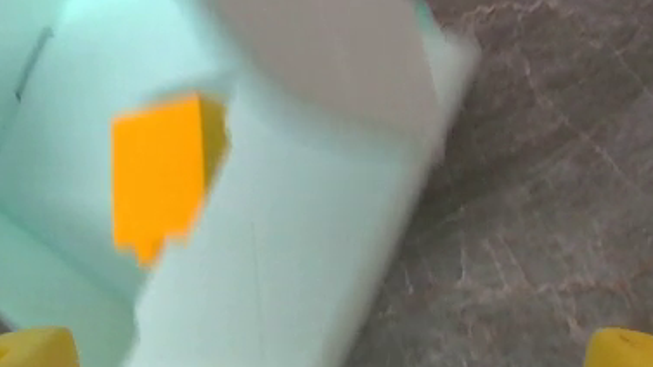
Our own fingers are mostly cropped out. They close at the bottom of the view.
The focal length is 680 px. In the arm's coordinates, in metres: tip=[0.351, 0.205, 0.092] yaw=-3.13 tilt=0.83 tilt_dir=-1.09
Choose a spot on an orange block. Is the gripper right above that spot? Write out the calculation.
Orange block: pixel (170, 146)
Going straight down, the gripper lands at: (475, 329)
Gap right in the picture: about -0.076 m
Gap up in the picture: about 0.047 m
Picture right, in the arm's axes = (cos(yaw), sin(yaw)) = (cos(-3.13), sin(-3.13)) = (-1.000, -0.012)
Picture up, in the arm's axes = (-sin(yaw), cos(yaw)) = (0.012, -1.000)
Move = gap right * picture right + gap up * picture up = -0.076 * (-1.000, -0.012) + 0.047 * (0.012, -1.000) = (0.077, -0.046) m
Target = tip + move = (0.351, 0.205) + (0.077, -0.046) = (0.428, 0.159) m
Length of the move = sqrt(0.077^2 + (-0.046)^2) = 0.090 m
Lined up (within 0.02 m)? 0.090 >= 0.02, so no
